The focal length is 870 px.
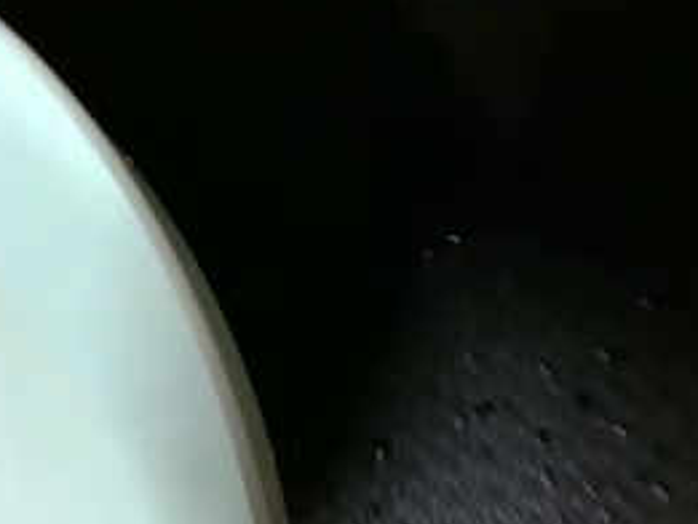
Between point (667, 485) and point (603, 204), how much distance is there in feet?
0.15

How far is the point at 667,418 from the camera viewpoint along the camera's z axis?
5.68 inches

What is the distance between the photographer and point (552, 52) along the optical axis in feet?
0.47

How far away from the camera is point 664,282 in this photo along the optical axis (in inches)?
5.62

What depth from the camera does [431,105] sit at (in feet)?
0.47

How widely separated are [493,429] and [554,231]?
0.112ft

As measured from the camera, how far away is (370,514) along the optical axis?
0.490 feet

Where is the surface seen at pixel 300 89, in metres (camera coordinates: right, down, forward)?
(-0.008, -0.028, 0.146)

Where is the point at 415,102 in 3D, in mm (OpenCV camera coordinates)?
(11, -26, 145)

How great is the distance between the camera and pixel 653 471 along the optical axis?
0.475 ft

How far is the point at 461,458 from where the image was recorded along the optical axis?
0.484 feet

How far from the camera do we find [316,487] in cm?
15.0

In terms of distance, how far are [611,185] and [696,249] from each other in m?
0.02

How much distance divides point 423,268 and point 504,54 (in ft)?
0.12

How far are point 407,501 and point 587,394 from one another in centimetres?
3.5

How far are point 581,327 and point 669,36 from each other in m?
0.05

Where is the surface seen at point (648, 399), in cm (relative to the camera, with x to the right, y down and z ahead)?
(4.8, 2.3, 14.5)

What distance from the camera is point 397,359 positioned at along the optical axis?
0.484 feet
